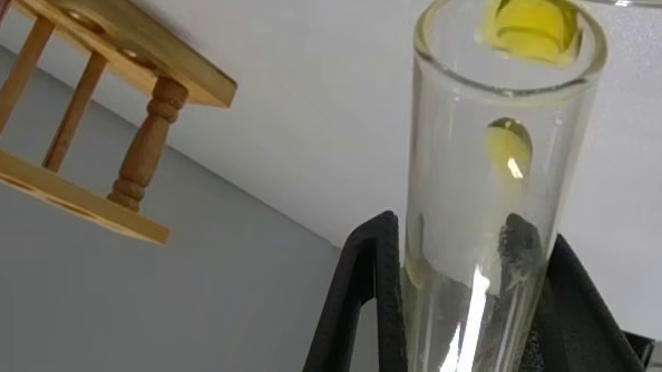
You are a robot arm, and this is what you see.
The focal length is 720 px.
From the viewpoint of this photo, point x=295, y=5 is 9.8 inches away.
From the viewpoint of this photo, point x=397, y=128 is 12.9 inches away.
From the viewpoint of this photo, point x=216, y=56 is 13.2 inches away.
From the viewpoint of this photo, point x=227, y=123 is 17.8 inches away.
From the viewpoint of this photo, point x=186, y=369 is 26.2 inches away.
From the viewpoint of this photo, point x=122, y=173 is 13.4 inches away.
